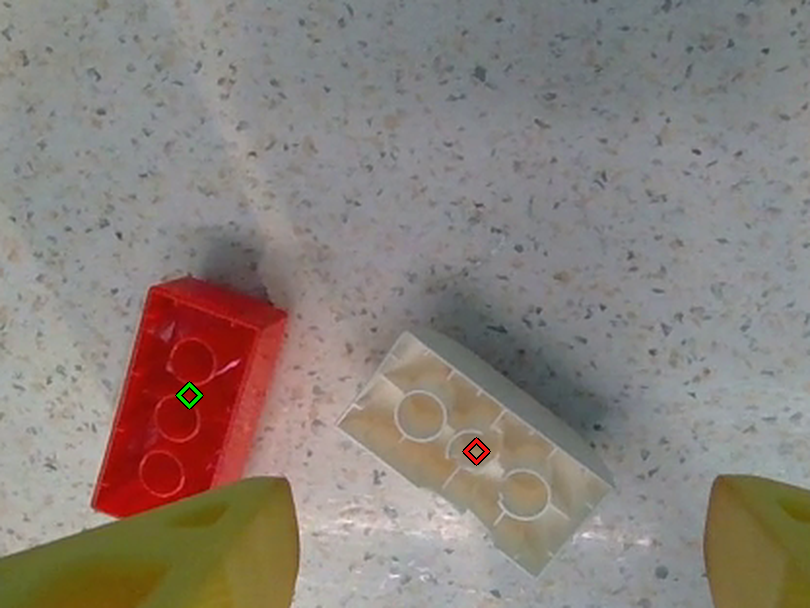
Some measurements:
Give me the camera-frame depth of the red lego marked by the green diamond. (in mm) 196 millimetres
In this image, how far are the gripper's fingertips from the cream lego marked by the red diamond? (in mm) 96 millimetres
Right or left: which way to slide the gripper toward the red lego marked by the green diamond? left
